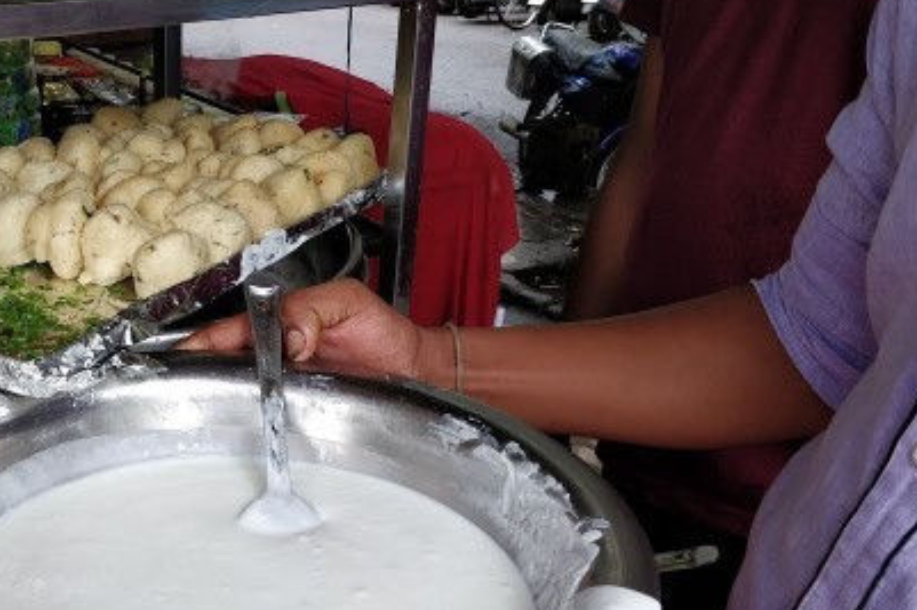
**Can you estimate how long the fried vada ball seen at [67, 234] is (centimeters)? Round it. Number only.**
6

**Need the farther of the metal ladle and the fried vada ball seen at [67, 234] from the camera.**
fried vada ball

**What is the distance between the camera and the aluminium foil lining (centimeters)? Round it. Number only.**
113

